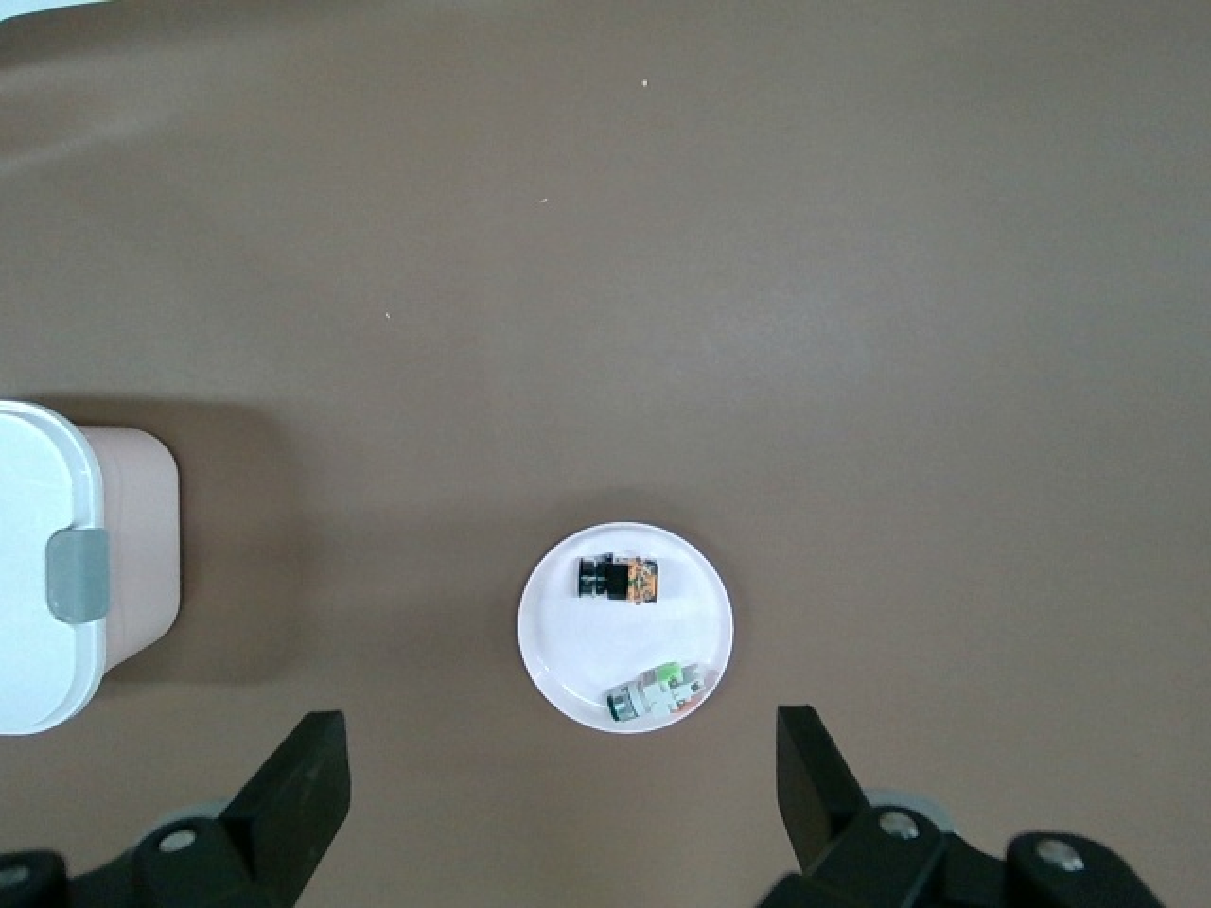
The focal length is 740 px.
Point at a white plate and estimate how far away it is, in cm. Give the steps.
Pixel: (568, 653)
Endpoints: (517, 628), (733, 628)
Apparent size = 733 − 517 = 216 px
Physical size ≈ 18.6 cm
Depth = focal length × physical size ÷ apparent size = 740 × 18.6 ÷ 216 = 63.7 cm
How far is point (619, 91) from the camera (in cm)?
61.3
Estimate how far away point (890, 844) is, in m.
0.100
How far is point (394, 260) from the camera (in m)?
0.632
